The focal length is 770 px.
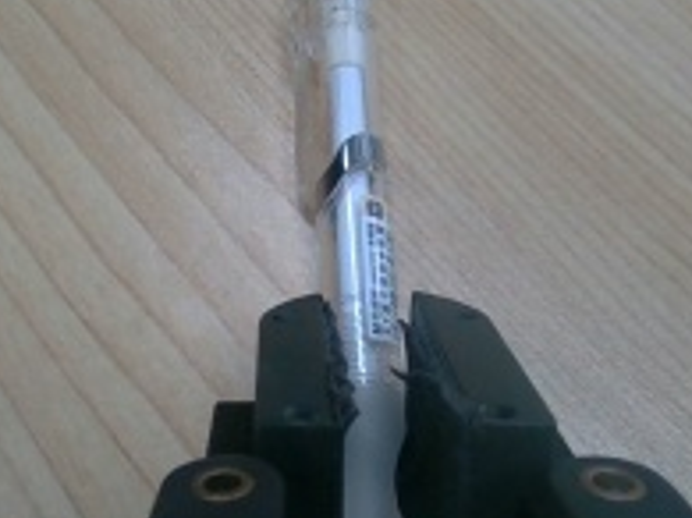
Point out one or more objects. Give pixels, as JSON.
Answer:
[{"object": "clear pen", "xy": [353, 157]}]

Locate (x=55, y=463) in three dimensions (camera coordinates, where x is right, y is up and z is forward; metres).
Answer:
(-0.045, -0.031, 0.113)

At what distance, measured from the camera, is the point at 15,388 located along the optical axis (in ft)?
0.393

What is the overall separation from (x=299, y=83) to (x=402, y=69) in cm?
1.9

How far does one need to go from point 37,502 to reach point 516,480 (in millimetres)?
76

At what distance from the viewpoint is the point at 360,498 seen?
85 millimetres

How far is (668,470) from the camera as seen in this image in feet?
0.357

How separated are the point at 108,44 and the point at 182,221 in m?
0.046

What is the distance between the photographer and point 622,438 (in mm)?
111

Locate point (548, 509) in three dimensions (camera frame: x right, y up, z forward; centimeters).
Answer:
(1.7, -2.2, 6.6)

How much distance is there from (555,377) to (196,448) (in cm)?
5.5

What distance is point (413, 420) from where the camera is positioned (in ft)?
0.275

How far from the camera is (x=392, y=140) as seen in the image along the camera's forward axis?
137mm

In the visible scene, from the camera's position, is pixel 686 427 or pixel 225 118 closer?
pixel 686 427

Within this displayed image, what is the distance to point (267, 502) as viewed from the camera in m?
0.064

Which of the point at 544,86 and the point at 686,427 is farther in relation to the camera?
the point at 544,86

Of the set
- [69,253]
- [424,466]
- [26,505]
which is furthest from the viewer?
[69,253]

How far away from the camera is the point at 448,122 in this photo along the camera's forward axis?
14.0 centimetres
